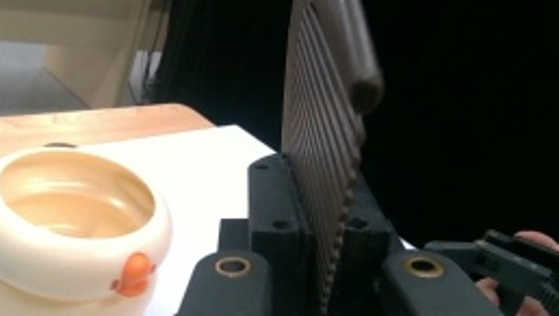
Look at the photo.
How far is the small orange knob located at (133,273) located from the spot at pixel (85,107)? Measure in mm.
Approx. 1965 millimeters
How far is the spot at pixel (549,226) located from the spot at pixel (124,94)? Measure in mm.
Approx. 1582 millimeters
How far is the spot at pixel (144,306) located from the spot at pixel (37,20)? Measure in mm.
Approx. 1600 millimeters
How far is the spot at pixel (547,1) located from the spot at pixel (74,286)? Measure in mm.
Approx. 1109 millimeters
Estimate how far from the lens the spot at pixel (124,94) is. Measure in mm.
Approx. 1950 millimeters
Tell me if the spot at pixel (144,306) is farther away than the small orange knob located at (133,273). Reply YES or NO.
YES
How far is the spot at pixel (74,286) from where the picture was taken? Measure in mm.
Approx. 201 millimeters
